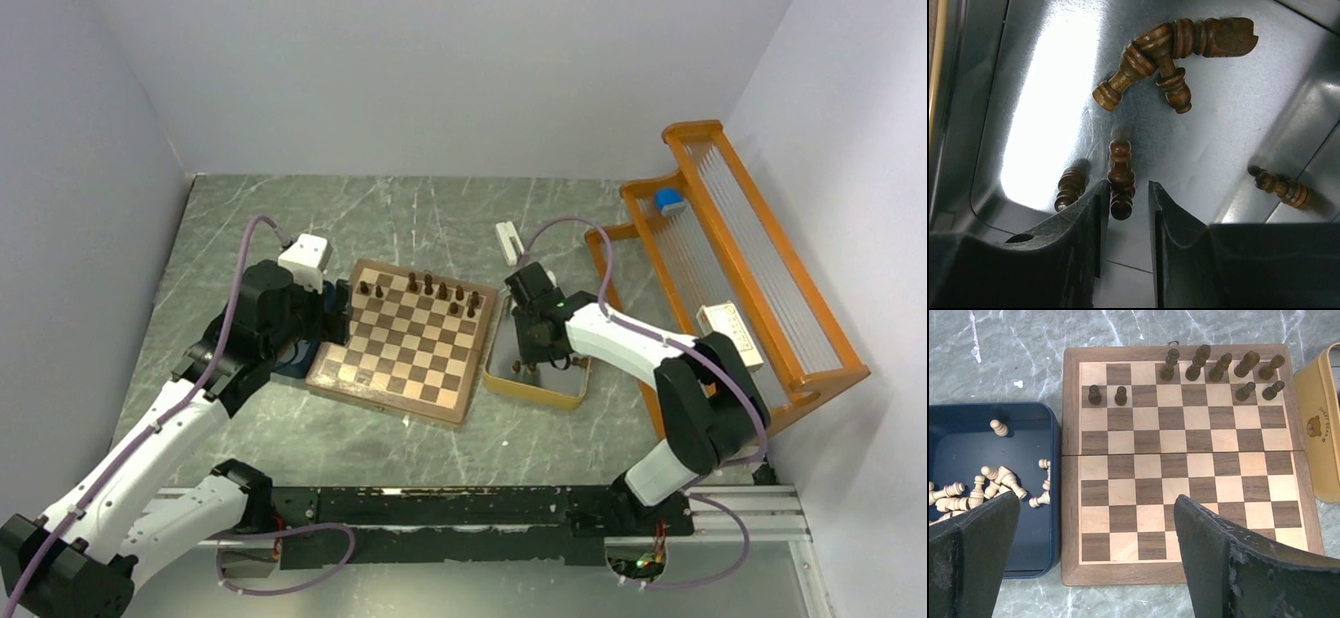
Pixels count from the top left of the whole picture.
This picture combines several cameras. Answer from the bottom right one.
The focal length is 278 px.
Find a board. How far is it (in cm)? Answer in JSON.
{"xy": [1185, 474], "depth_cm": 31.9}
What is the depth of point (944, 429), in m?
0.354
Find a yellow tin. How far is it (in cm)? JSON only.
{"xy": [1316, 432], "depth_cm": 33.0}
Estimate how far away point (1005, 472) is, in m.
0.330
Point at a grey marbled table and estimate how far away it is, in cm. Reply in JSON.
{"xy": [931, 355], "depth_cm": 38.2}
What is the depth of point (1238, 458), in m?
0.322
